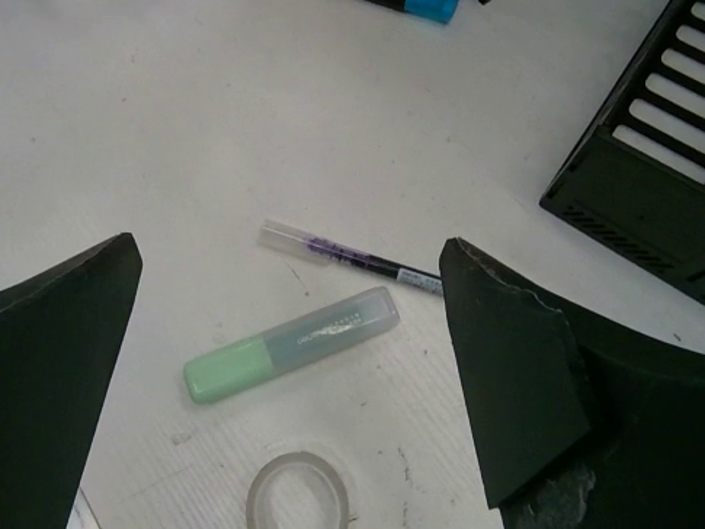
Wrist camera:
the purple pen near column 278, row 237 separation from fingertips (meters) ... 0.19
